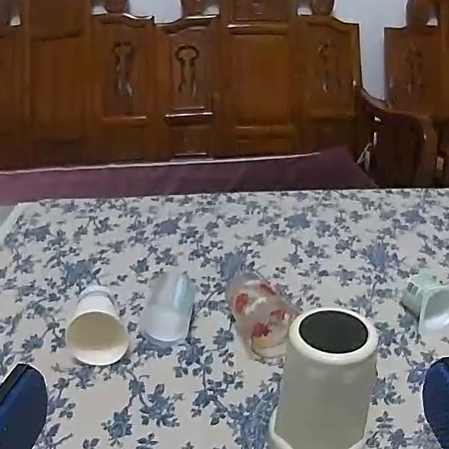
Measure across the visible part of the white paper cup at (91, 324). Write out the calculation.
Real size ≈ 7.0 cm
Edges: (71, 315), (129, 342)
Size in the image = √((129 - 71)² + (342 - 315)²) = 64 px
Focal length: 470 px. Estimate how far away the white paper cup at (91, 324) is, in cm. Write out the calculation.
Distance = focal length × real size / size in the image = 470 × 7.0 / 64 = 51.4 cm
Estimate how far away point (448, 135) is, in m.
1.126
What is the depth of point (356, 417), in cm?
34.6
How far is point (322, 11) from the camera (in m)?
1.483
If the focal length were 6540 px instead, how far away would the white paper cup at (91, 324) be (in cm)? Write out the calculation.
Distance = focal length × real size / size in the image = 6540 × 7.0 / 64 = 715.3 cm
